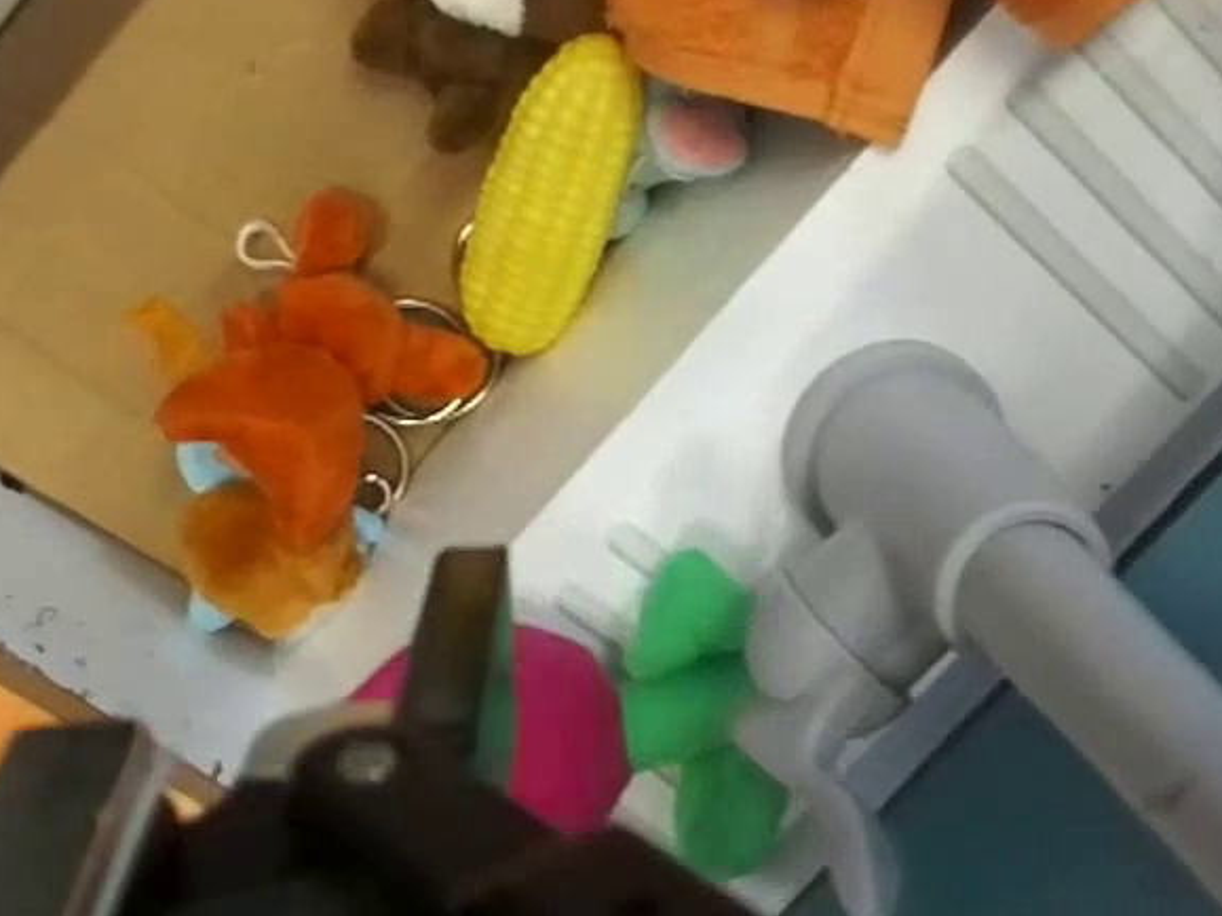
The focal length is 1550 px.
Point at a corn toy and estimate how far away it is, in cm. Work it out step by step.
Position in the image: (554, 199)
Opposite edges: (485, 171), (618, 217)
Size in the image = sqrt((618 - 485)^2 + (217 - 171)^2) = 141 px
True size: about 3.4 cm
Distance = focal length * true size / size in the image = 1550 * 3.4 / 141 = 37.4 cm
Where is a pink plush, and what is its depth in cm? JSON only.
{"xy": [573, 731], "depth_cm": 32.1}
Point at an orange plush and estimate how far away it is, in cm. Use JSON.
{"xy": [294, 399], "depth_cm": 35.9}
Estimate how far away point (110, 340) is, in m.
0.389
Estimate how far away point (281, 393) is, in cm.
35.8
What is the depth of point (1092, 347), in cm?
34.7
